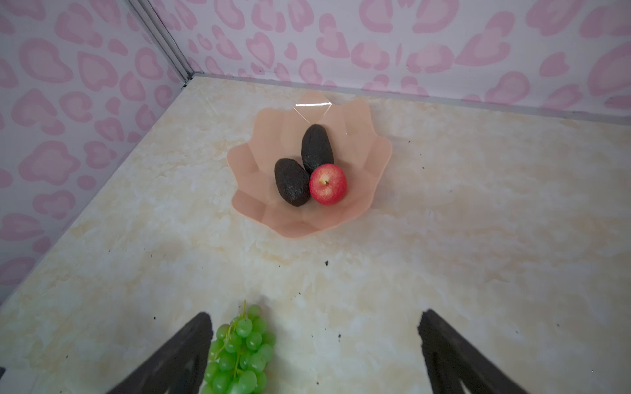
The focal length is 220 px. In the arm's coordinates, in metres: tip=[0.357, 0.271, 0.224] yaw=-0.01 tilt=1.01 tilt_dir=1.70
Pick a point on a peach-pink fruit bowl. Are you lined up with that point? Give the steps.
Peach-pink fruit bowl: at (362, 143)
Spot straight below the gripper: (346, 329)
Error right in the image ≈ 0.048 m
Error up in the image ≈ 0.244 m
Image right, in the arm's axes = (cos(yaw), sin(yaw)) = (cos(-0.01), sin(-0.01)) = (1.000, -0.010)
Image up, in the arm's axes = (-sin(yaw), cos(yaw)) = (0.010, 1.000)
Move = error right × image right + error up × image up = 0.048 × (1.000, -0.010) + 0.244 × (0.010, 1.000) = (0.050, 0.244) m
Goal = tip + move = (0.357, 0.271) + (0.050, 0.244) = (0.407, 0.515) m
Distance to move = √(0.050² + 0.244²) = 0.249 m
Lined up (within 0.02 m)? 0.249 ≥ 0.02, so no
